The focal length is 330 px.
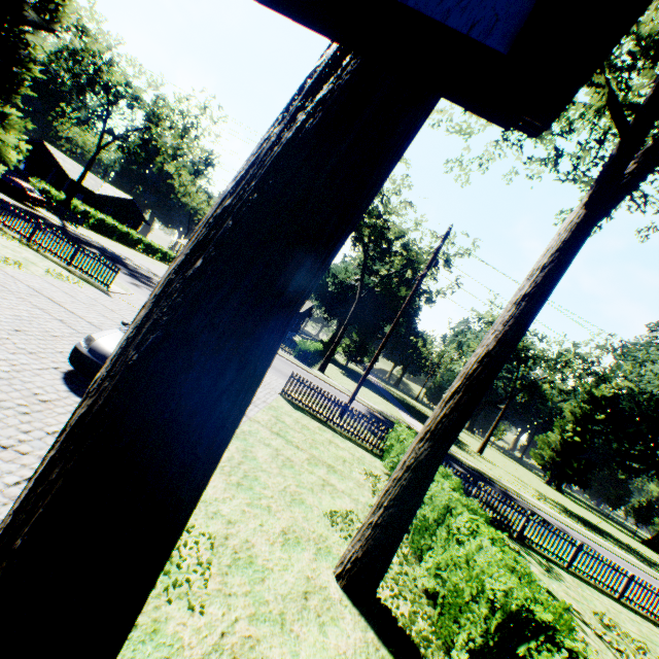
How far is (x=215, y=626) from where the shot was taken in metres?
3.90

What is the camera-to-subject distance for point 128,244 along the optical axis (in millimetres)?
49406

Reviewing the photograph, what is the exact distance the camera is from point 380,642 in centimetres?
503

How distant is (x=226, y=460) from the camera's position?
750 cm

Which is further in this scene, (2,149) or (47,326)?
(2,149)

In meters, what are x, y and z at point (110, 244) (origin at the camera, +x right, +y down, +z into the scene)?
(-25.34, -9.84, 38.16)

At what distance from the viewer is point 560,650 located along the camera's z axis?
412cm

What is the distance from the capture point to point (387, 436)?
50.8ft

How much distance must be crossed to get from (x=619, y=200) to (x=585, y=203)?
2.34ft

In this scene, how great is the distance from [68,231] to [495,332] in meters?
35.8

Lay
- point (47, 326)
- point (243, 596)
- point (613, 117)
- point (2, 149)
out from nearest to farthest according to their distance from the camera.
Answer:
point (243, 596), point (613, 117), point (47, 326), point (2, 149)

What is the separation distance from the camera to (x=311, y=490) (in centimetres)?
841

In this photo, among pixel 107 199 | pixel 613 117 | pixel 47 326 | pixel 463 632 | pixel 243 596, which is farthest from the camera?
pixel 107 199

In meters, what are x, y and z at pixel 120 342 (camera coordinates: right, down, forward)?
(-1.12, 0.07, 1.77)

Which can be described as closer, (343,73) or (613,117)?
(343,73)

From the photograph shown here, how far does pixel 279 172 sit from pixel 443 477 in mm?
11109

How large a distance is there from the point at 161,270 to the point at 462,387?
146 ft

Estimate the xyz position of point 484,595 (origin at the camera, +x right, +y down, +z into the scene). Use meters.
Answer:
(2.45, 4.21, 5.21)

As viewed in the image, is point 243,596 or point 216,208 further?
point 243,596

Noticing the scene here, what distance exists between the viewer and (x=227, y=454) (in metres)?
7.79

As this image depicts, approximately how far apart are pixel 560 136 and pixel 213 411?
6426 mm

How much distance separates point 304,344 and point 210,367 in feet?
98.6

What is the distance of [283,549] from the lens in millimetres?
5789
